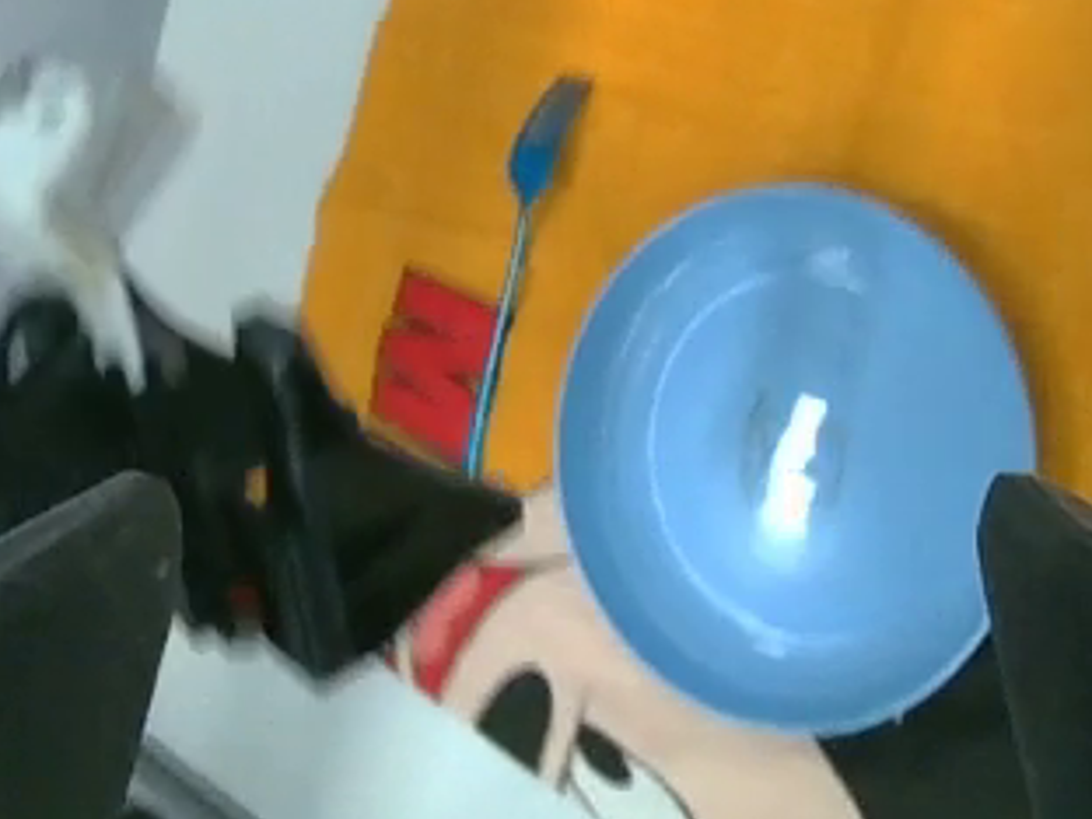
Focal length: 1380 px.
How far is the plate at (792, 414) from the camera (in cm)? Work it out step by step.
Physical span ≈ 19.7 cm
Edge pixels: (715, 709), (864, 198)
Apparent span = √((864 − 715)² + (709 − 198)²) = 532 px
Depth = focal length × physical span ÷ apparent span = 1380 × 19.7 ÷ 532 = 51.1 cm
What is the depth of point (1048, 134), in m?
0.476
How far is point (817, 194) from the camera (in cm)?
49.8
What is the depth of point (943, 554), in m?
0.483
